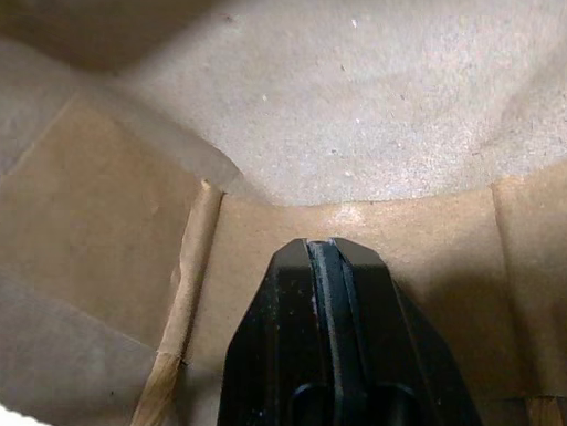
Of the two, the surface at [318, 208] and the surface at [546, 143], which one is farther back? The surface at [318, 208]
Not the pixel distance, the real one: how far is the surface at [546, 143] from the surface at [368, 196]? 4.1 cm
Would you say the surface at [554, 92] sits under 15 cm away from the camera? Yes
